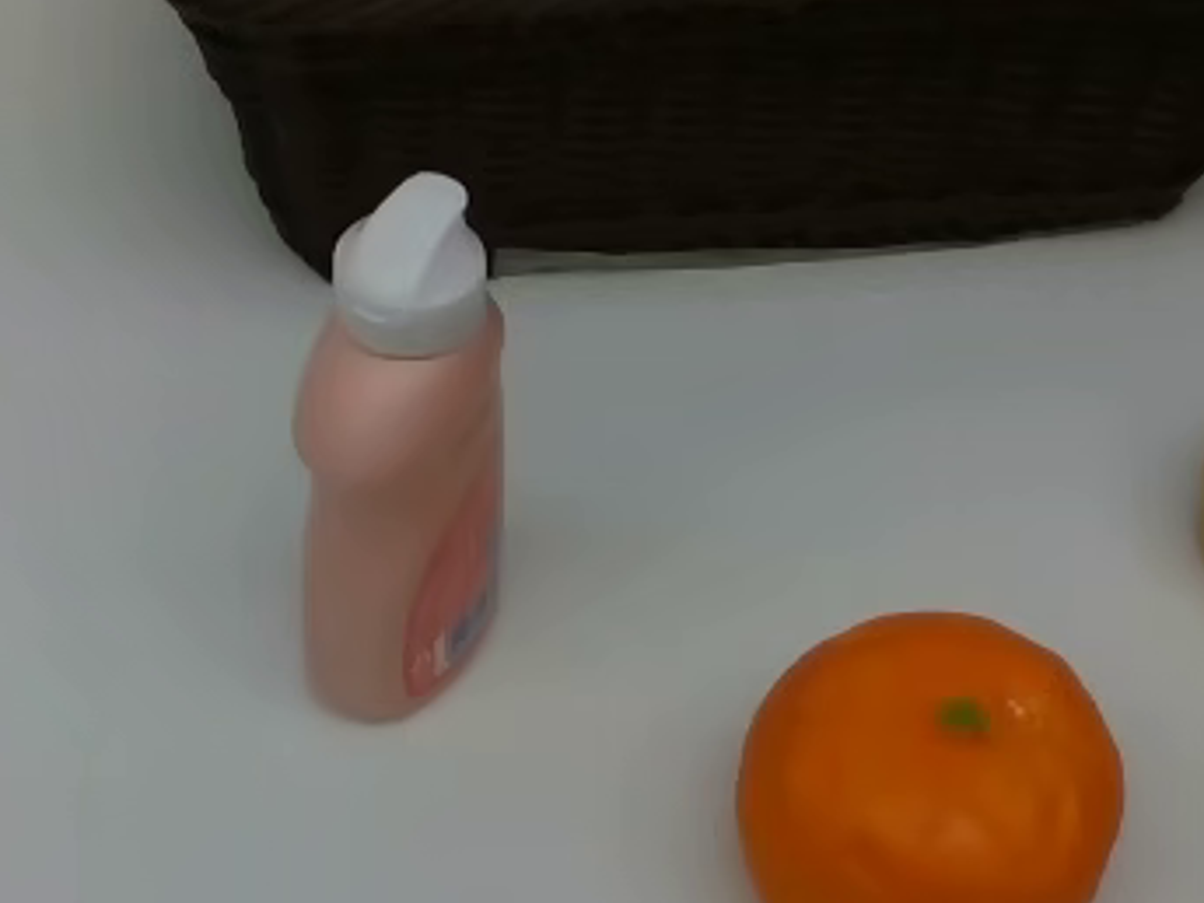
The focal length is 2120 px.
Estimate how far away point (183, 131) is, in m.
0.56
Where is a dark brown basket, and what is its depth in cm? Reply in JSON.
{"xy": [656, 50], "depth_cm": 47.4}
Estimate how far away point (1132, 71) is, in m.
0.50
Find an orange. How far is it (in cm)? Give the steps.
Pixel: (929, 768)
Edge pixels: (757, 890), (1102, 718)
Size in pixels = √((1102 - 757)² + (890 - 718)²) = 385 px
Actual size ≈ 7.1 cm
Distance from the camera = focal length × actual size / size in pixels = 2120 × 7.1 / 385 = 39.1 cm
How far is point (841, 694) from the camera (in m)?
0.40
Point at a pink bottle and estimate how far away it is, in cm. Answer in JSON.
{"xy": [400, 407], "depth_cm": 38.9}
